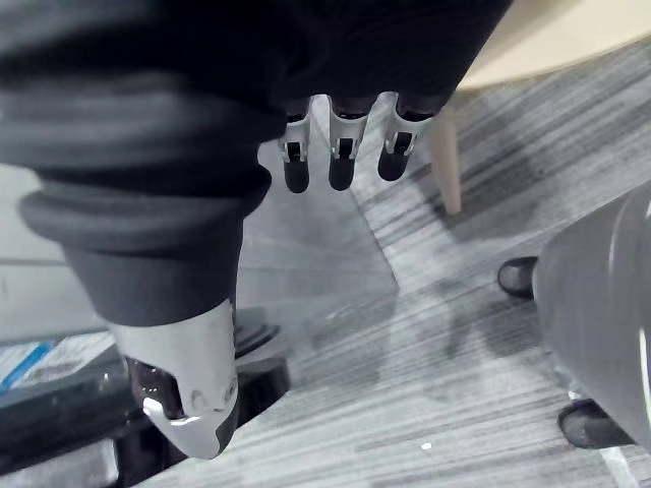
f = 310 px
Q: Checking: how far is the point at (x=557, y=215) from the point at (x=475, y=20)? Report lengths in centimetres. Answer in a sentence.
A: The vector from the point at (x=557, y=215) to the point at (x=475, y=20) has a length of 57 centimetres.
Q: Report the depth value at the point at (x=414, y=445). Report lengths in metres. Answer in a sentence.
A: The point at (x=414, y=445) is at a depth of 0.58 metres.
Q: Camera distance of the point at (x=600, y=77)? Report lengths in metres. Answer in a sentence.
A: The distance from the camera to the point at (x=600, y=77) is 0.48 metres.
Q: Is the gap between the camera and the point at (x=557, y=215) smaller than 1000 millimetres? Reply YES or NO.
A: YES
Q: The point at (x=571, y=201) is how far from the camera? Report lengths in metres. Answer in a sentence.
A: Looking through the camera, the point at (x=571, y=201) is about 0.49 metres away.
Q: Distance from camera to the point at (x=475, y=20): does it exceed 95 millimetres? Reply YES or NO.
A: NO
